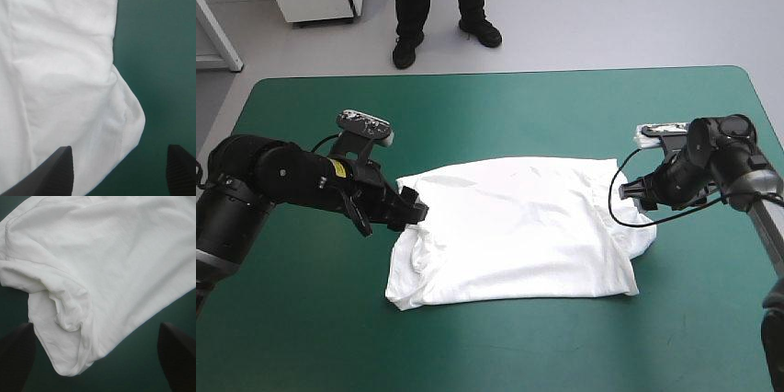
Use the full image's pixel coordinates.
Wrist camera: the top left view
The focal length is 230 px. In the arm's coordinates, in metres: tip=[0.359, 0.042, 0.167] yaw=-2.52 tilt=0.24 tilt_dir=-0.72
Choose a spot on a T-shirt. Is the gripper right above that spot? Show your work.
T-shirt: pixel (35, 70)
Spot straight below the gripper: (120, 126)
Gap right in the image: about -0.070 m
Gap up in the image: about 0.046 m
Image right, in the arm's axes = (cos(yaw), sin(yaw)) = (cos(-2.52), sin(-2.52)) = (-0.813, -0.582)
Image up, in the arm's axes = (-sin(yaw), cos(yaw)) = (0.582, -0.813)
Move = gap right * image right + gap up * image up = -0.070 * (-0.813, -0.582) + 0.046 * (0.582, -0.813) = (0.084, 0.003) m
Target = tip + move = (0.359, 0.042) + (0.084, 0.003) = (0.443, 0.045) m
Distance to move = sqrt(0.084^2 + 0.003^2) = 0.084 m
Lined up (within 0.02 m)? 0.084 >= 0.02, so no
